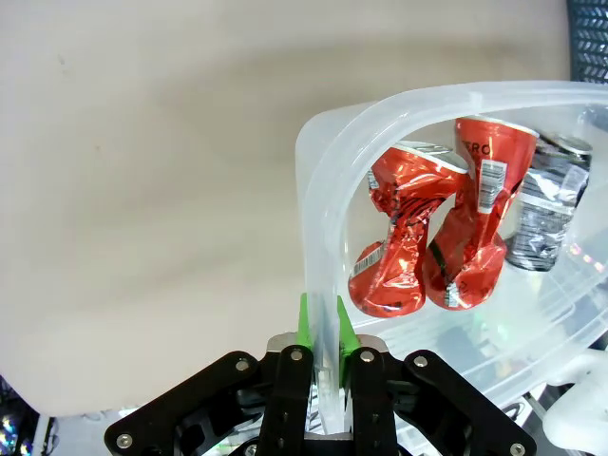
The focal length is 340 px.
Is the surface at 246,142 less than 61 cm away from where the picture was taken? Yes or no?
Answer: Yes.
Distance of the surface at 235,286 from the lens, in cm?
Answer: Approx. 36 cm.
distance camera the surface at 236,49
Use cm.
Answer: Approx. 26 cm.
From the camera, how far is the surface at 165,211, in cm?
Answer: Approx. 31 cm.
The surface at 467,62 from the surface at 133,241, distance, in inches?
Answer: Approx. 16 in.
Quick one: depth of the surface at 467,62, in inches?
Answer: Approx. 12 in.
